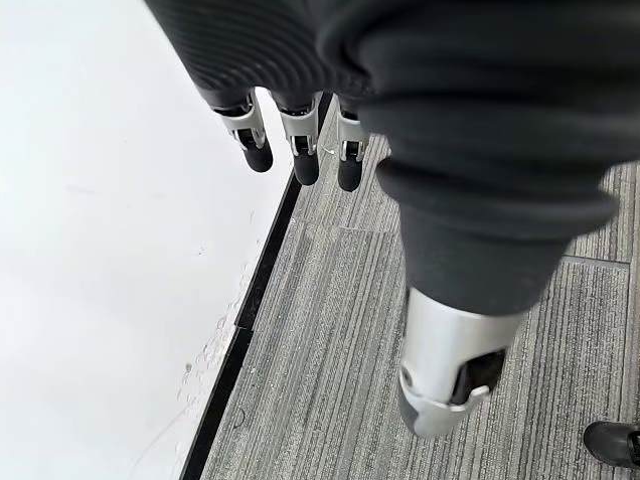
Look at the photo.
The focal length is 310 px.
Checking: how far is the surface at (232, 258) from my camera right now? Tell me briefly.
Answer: I'd estimate 66.3cm.
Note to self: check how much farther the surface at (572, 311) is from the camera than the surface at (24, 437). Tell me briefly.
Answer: 9.9cm, approximately.
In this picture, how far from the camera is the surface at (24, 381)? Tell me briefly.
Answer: Roughly 38.2cm from the viewpoint.
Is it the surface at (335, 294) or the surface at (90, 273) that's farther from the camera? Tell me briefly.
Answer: My answer is the surface at (335, 294).
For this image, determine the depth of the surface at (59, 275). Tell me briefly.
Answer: I'd estimate 40.8cm.
